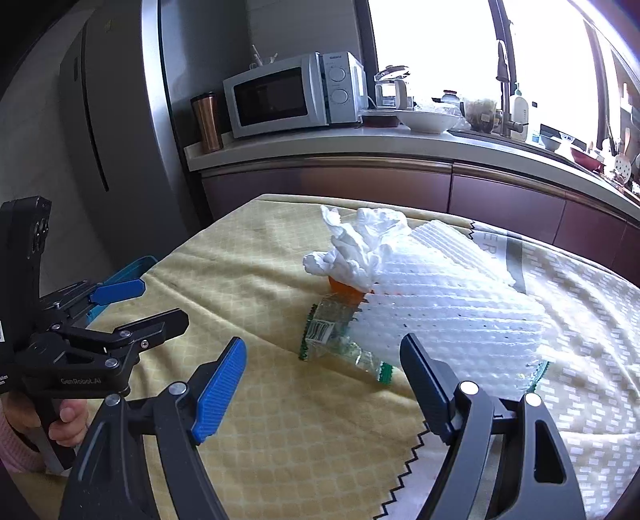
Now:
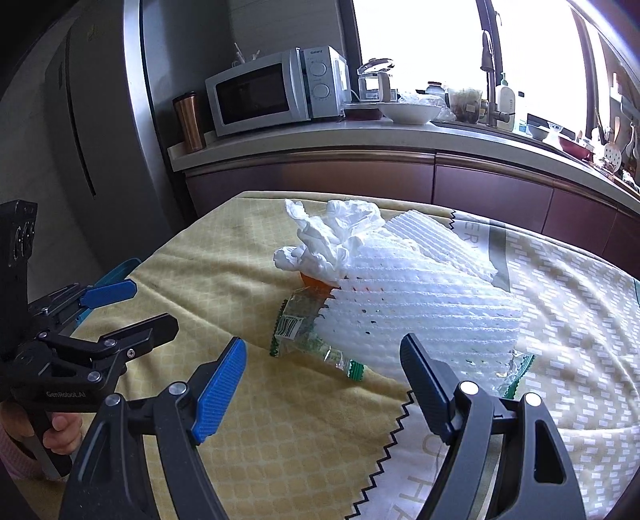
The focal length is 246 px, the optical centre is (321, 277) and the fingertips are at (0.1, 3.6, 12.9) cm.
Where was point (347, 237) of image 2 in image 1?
[378, 244]
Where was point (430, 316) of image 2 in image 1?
[461, 319]
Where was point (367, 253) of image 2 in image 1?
[398, 260]
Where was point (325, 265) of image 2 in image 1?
[358, 272]
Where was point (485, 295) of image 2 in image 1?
[510, 300]
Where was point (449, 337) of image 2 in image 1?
[478, 339]
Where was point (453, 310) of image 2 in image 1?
[482, 314]
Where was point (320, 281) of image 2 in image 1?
[350, 287]
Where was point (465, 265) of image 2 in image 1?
[486, 274]
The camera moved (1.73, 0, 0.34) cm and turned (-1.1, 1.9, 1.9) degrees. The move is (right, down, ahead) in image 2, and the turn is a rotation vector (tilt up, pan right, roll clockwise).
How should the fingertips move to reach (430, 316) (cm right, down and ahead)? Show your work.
Same point in image 1: (461, 319)
Lens distortion: too large to triangulate
Estimated depth ≈ 12.8 cm
Right of the camera ≈ 6.1 cm
Down from the camera ≈ 2.2 cm
From the fingertips = (right, down, depth) − fingertips = (6.1, 2.2, 12.8) − (0.1, 3.6, 12.9) = (6.0, -1.4, -0.1) cm
Would the fingertips close on that exact spot? no
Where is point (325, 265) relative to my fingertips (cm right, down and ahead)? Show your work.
Same point in image 1: (358, 272)
Lens distortion: small
With the camera's turn undone = (358, 272) rotated by (1.1, -1.9, -1.9) degrees = (349, 266)
Shift in x = 349 − 325 = 24 px
Pixels from centre = 349 − 321 = 28 px
Depth = (focal length × move right − pixels from centre × move ahead) ÷ shift = (246 × 1.73 − 28 × 0.34) ÷ 24 = (425.58 − 9.52) ÷ 24 = 416.06 ÷ 24 = 17.3 cm
Right of the camera = (x − centre x) × depth ÷ focal length = (325 − 321) × 17.3 ÷ 246 = 0.3 cm
Down from the camera = (y − centre y) × depth ÷ focal length = (265 − 277) × 17.3 ÷ 246 = -0.8 cm
From the fingertips = (right, down, depth) − fingertips = (0.3, -0.8, 17.3) − (0.1, 3.6, 12.9) = (0.2, -4.4, 4.4) cm
Would the fingertips close on that exact spot? no
